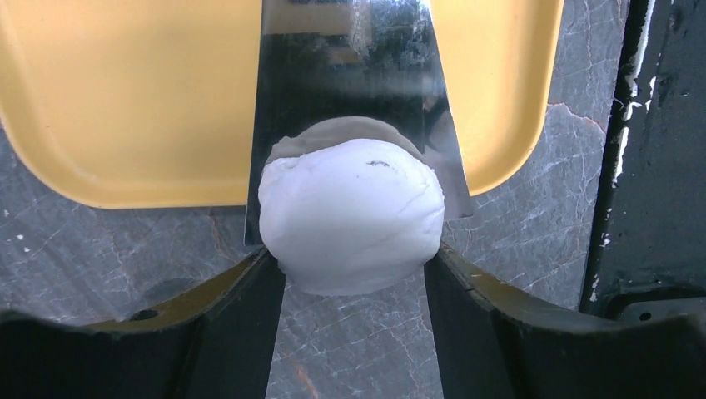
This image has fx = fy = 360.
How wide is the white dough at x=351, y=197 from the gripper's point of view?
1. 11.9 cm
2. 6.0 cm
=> 2
